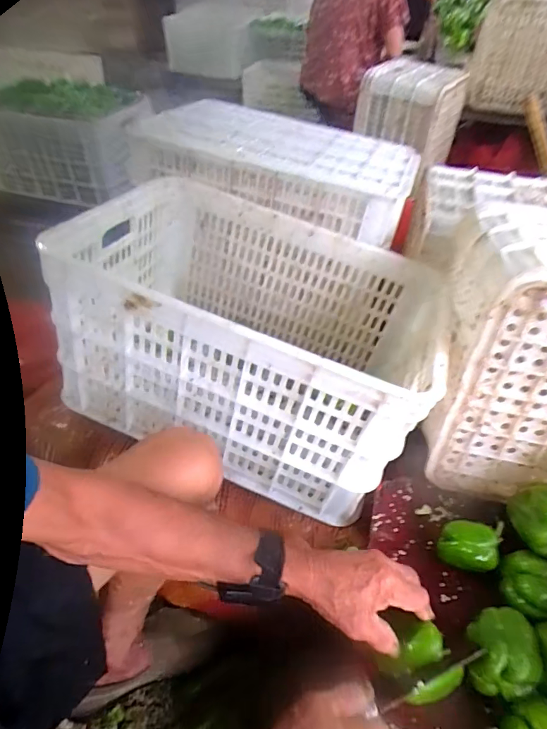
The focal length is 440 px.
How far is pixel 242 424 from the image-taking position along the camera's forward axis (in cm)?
58.4

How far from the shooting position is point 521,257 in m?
0.497

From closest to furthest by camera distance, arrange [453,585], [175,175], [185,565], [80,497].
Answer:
1. [80,497]
2. [185,565]
3. [453,585]
4. [175,175]

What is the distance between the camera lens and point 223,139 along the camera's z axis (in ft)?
2.816

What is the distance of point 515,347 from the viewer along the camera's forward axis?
1.601 ft

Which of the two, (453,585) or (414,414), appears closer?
(414,414)

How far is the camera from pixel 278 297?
2.864ft

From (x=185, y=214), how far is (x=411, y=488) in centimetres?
63.1

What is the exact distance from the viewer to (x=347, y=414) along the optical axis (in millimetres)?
508

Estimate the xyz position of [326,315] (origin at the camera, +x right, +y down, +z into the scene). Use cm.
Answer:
(10.1, -9.4, 84.6)

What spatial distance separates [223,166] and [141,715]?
895 millimetres

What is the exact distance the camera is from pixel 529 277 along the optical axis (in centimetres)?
43.8

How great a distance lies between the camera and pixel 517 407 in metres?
0.532

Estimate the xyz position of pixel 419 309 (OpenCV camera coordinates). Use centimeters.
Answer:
(24.8, -9.2, 74.4)

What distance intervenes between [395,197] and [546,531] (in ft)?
1.754

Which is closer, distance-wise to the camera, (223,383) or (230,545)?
(230,545)

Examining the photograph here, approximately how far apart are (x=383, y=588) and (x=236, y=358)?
0.941 feet

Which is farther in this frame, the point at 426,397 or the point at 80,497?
the point at 426,397

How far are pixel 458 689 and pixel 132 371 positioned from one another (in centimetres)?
53.2

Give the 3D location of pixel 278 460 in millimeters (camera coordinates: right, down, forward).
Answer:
(7, 130, 599)

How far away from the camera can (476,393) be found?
0.529 metres

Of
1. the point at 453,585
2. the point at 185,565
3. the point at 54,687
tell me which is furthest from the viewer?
the point at 453,585

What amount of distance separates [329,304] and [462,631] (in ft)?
1.794
